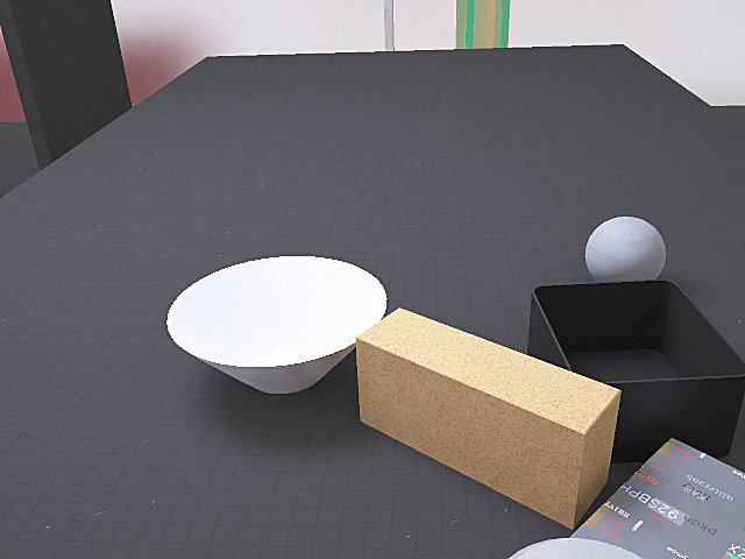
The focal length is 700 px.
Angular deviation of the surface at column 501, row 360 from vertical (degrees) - 90°
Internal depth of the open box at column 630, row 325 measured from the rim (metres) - 0.06 meters
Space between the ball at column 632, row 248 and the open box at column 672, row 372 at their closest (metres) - 0.07 meters
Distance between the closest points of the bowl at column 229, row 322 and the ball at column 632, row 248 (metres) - 0.20 meters
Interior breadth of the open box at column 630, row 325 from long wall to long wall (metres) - 0.10 meters
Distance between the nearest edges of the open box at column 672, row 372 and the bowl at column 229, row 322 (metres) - 0.11 meters
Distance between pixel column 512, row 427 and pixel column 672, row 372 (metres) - 0.19 meters
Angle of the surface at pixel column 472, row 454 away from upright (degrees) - 0°
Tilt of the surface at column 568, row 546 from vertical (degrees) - 90°
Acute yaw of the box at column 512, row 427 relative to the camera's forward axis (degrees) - 49°
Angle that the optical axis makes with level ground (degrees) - 28°
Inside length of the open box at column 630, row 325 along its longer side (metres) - 0.12 meters
